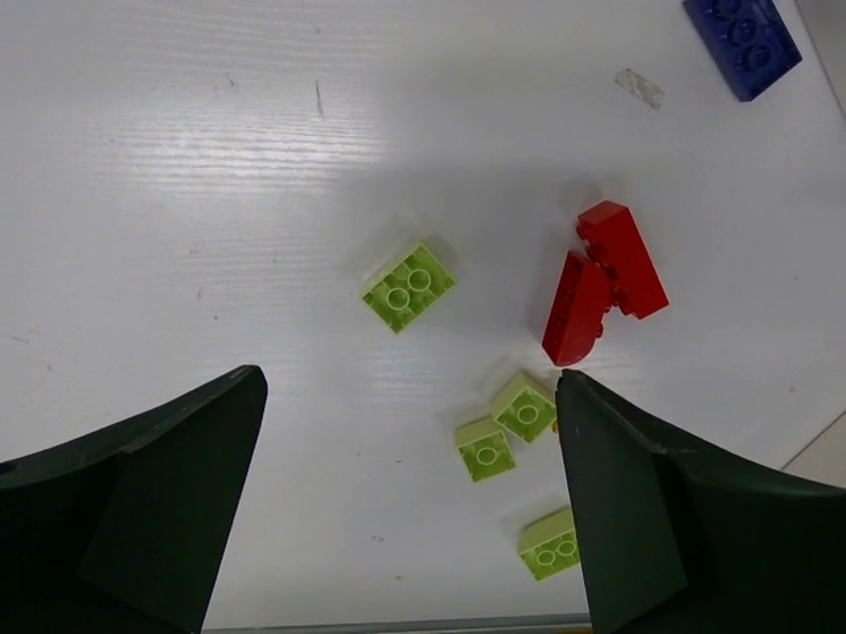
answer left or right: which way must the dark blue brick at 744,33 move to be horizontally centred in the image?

left

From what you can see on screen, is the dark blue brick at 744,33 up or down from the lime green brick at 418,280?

up

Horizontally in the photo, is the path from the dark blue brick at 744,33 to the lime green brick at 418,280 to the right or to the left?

left

